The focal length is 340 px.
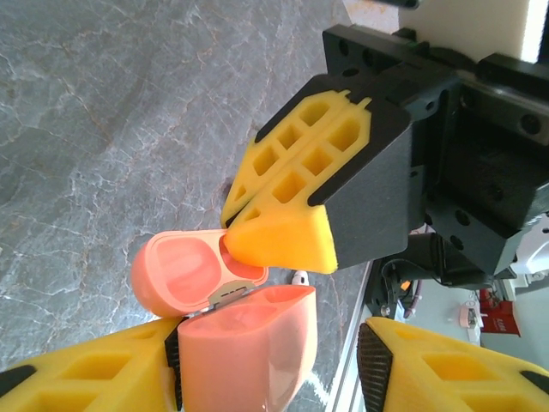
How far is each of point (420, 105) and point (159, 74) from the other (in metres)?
0.19

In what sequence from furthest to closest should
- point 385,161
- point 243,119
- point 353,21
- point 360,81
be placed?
point 353,21 > point 243,119 > point 360,81 > point 385,161

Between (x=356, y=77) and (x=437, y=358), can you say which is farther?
(x=356, y=77)

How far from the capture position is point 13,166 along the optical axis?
0.16 metres

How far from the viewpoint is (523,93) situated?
3.66 inches

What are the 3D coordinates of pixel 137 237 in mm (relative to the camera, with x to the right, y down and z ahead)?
(-78, 18, 198)

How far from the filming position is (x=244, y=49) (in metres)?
0.31

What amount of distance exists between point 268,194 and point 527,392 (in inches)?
3.13

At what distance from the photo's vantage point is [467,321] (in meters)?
0.71

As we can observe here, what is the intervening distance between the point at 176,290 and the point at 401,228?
0.267 feet

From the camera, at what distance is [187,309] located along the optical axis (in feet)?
0.28

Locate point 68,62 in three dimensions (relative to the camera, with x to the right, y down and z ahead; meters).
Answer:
(-0.111, -0.079, 0.184)

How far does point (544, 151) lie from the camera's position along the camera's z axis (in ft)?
0.31

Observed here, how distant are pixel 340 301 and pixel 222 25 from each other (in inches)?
11.53

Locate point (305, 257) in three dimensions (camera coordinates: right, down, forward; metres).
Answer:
(0.012, 0.017, 0.113)

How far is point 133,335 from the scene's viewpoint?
0.08m

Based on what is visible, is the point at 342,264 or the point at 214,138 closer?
the point at 342,264

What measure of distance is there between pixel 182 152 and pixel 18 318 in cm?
13.2

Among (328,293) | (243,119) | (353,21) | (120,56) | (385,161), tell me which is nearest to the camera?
(385,161)

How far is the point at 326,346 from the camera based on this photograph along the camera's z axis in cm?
32.6

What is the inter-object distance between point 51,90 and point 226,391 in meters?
0.18

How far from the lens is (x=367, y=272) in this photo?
1.405 feet
